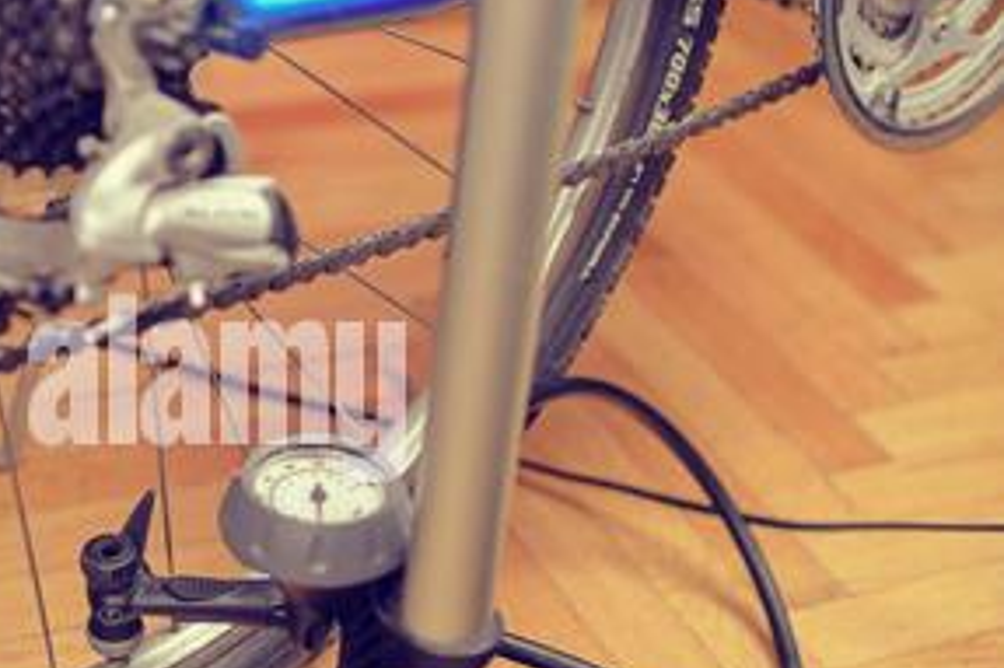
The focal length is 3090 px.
The range from the camera to the black rubber hose seen at (x=725, y=519) is 1.45 m.
Comparing point (x=620, y=47) and the gauge dial seen at (x=320, y=515), the more distant object is point (x=620, y=47).
Along the camera's viewing axis, the bicycle chain seen at (x=393, y=236) is 1.26 m out.
In camera coordinates, point (x=865, y=449) has a depth of 1.55 m.
Relative to the camera, point (x=19, y=463) sits at a depth of 1.51 m.
Looking through the camera, point (x=582, y=550) is about 1.47 m away.
